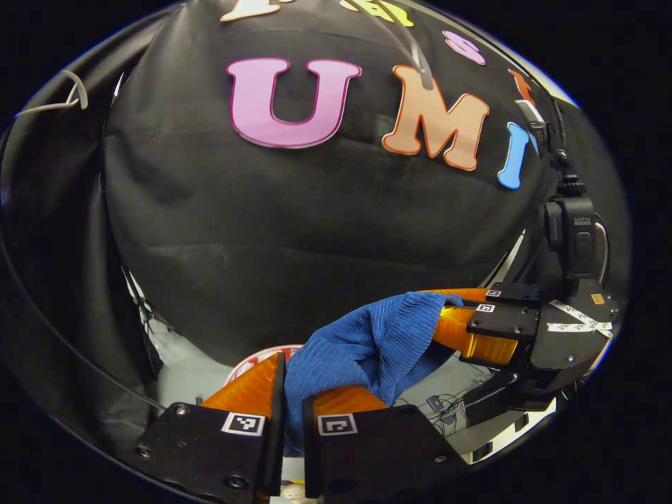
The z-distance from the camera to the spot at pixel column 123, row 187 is 34 centimetres.
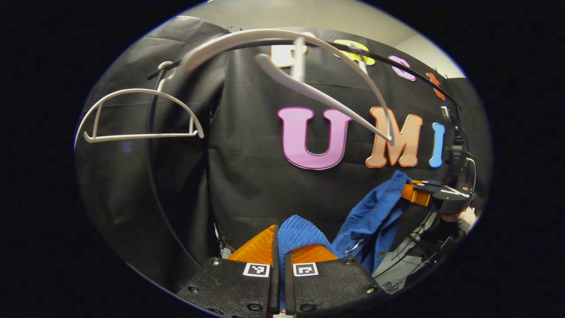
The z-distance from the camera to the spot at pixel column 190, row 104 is 45 centimetres.
